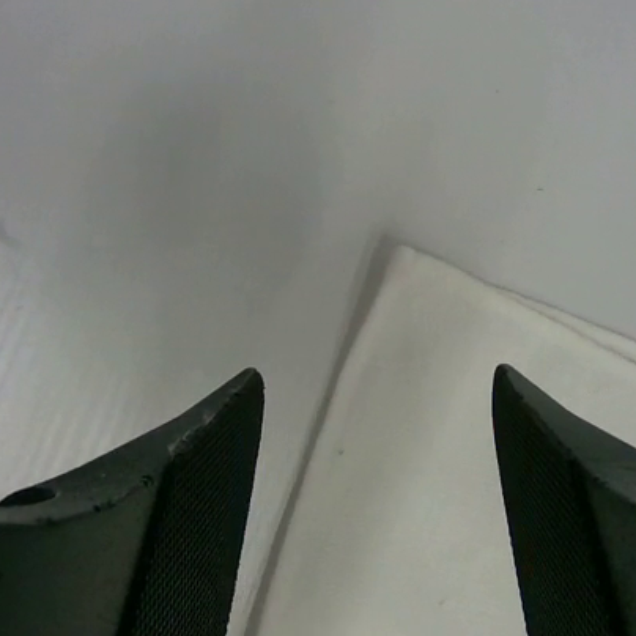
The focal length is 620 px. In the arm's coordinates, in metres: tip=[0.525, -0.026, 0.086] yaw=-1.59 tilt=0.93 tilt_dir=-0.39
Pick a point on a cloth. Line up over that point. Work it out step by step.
Cloth: pixel (392, 580)
Spot straight below the gripper: (285, 349)
Error right in the image ≈ 0.044 m
Error up in the image ≈ -0.091 m
Image right, in the arm's axes = (cos(yaw), sin(yaw)) = (cos(-1.59), sin(-1.59)) = (-0.019, -1.000)
Image up, in the arm's axes = (-sin(yaw), cos(yaw)) = (1.000, -0.019)
Move = error right × image right + error up × image up = 0.044 × (-0.019, -1.000) + (-0.091) × (1.000, -0.019) = (-0.092, -0.042) m
Target = tip + move = (0.525, -0.026) + (-0.092, -0.042) = (0.433, -0.068) m
Distance to move = √((-0.092)² + (-0.042)²) = 0.101 m
Lined up before moving (within 0.02 m)? 0.101 ≥ 0.02, so no
